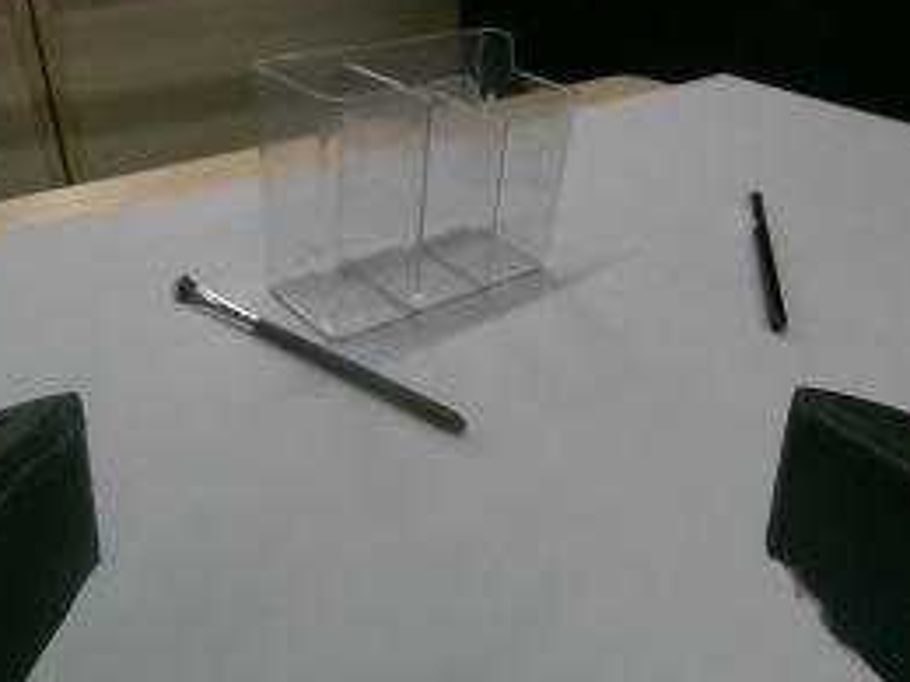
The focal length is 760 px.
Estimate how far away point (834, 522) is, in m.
0.083
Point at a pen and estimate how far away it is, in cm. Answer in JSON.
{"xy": [757, 197], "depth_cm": 43.4}
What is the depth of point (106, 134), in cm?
147.8
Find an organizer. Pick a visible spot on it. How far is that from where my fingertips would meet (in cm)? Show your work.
Where the fingertips would meet: at (423, 424), depth ≈ 11.4 cm
Organizer: at (411, 131), depth ≈ 27.8 cm
Forward = object depth - fingertip depth = 27.8 - 11.4 = 16.4 cm
Right of the fingertips ≈ 1.0 cm
Down from the fingertips ≈ -9.7 cm
Straight-line distance = sqrt(forward^2 + right^2 + down^2) = sqrt(16.4^2 + 1.0^2 + (-9.7)^2) = 19.1 cm
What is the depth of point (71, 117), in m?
1.424
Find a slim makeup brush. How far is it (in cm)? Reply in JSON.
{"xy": [190, 292], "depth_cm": 34.0}
